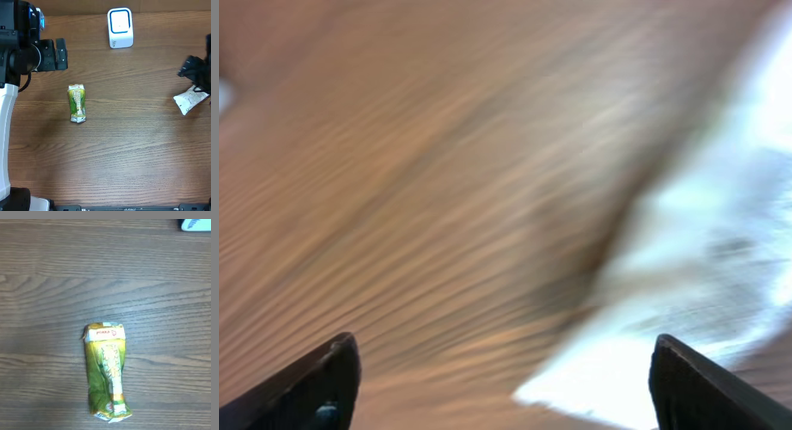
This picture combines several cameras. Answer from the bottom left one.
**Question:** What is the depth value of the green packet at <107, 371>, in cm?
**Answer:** 35.9 centimeters

